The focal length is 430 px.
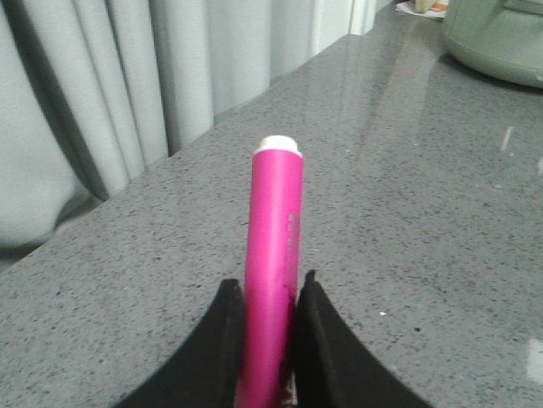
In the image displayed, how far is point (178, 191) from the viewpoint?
36.6 centimetres

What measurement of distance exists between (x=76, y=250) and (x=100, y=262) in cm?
2.3

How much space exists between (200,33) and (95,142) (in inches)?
5.42

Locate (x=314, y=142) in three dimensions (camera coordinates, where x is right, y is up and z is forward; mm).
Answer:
(43, 62, 435)

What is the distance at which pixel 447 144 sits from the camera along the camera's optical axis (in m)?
0.438

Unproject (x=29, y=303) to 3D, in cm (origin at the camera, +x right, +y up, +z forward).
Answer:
(-14.9, -6.1, 27.4)

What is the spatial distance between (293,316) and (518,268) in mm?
264

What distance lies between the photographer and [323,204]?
1.177ft

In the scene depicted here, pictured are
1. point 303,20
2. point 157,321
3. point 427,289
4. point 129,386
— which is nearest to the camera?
point 129,386

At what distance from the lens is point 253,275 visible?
109 mm

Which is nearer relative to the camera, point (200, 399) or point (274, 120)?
point (200, 399)

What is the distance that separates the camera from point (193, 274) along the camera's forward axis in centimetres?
29.7

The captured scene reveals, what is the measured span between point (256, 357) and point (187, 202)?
263 millimetres

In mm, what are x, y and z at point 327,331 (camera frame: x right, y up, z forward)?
(11, -25, 87)

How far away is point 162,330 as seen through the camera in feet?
0.863

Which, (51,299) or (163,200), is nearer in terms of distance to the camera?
(51,299)

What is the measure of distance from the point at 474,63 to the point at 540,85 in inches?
3.18

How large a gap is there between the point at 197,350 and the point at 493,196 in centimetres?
36.0

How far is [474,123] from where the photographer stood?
0.474m

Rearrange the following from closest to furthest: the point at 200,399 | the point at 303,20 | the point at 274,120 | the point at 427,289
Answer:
the point at 200,399 < the point at 427,289 < the point at 274,120 < the point at 303,20

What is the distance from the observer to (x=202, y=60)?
411mm

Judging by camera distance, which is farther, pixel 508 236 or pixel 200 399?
pixel 508 236

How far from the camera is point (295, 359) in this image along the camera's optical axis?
106 millimetres
